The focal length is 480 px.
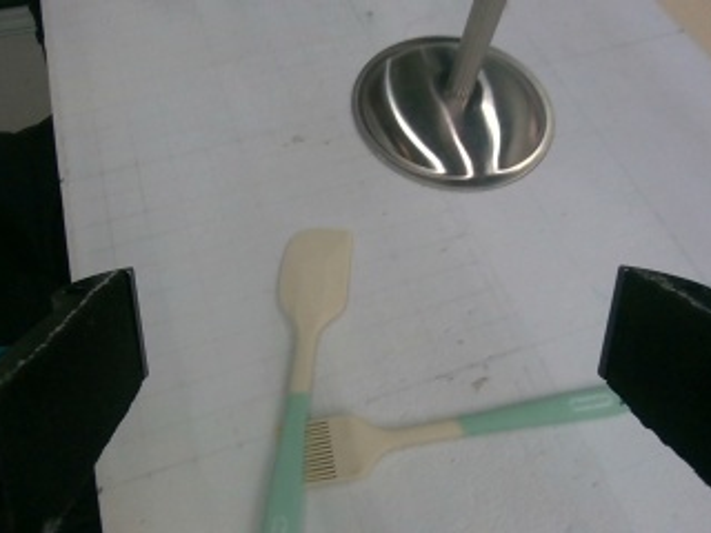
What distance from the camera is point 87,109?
335 mm

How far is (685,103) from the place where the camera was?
382 mm

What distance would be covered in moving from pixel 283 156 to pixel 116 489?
0.223m

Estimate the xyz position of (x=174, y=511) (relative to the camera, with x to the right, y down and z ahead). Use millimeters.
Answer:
(-90, 122, 232)

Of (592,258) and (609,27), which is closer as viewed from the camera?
(592,258)

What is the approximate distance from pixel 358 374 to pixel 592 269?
0.162 metres

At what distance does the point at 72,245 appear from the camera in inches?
11.34

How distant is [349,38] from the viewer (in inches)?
15.23

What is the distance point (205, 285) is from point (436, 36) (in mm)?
271

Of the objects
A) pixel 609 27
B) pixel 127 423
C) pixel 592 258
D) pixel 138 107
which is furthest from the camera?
pixel 609 27

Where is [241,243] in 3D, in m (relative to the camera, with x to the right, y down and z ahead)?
(-0.072, -0.015, 0.299)

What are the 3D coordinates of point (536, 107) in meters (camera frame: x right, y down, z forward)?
(0.131, -0.116, 0.361)

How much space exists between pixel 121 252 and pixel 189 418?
11.3cm

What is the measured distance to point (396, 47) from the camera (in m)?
0.381

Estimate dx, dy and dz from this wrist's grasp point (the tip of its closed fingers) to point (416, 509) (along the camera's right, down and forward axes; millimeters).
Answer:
(30, 115, 130)

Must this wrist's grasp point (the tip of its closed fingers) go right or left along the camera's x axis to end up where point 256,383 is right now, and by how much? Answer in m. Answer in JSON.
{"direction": "left", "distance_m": 0.055}

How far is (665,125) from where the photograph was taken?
1.216 feet

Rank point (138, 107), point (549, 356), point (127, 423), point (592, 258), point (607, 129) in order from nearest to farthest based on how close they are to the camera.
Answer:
point (127, 423)
point (549, 356)
point (592, 258)
point (138, 107)
point (607, 129)

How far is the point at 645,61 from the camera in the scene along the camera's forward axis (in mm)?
400

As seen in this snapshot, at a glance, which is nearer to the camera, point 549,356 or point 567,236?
point 549,356

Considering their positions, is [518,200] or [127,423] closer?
[127,423]

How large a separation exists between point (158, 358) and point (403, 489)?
148mm

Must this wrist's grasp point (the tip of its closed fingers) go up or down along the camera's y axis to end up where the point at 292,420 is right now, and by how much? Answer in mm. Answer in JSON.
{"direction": "down", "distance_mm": 75}

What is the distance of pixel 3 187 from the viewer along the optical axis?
430 millimetres

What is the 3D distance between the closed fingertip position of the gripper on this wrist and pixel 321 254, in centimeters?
18.9

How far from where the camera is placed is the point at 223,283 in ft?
0.940

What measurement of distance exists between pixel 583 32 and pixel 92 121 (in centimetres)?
39.4
